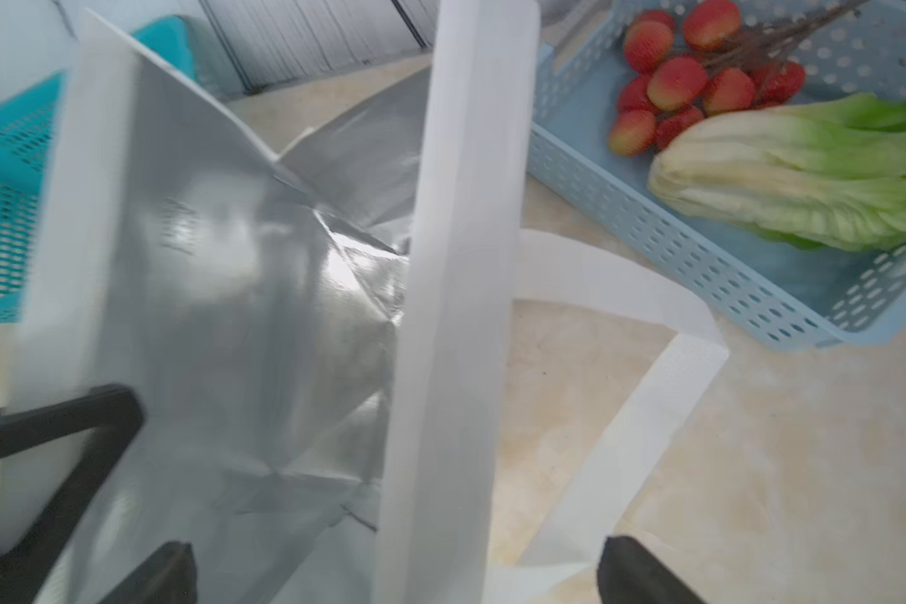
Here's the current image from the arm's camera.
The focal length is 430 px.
Lateral shift needed to align the end effector with the leafy vegetable at pixel (842, 172)?

right: 29.9 cm

Please estimate how far the leafy vegetable at pixel (842, 172) lies ahead of the gripper tips along its pointing axis.

23.2 cm

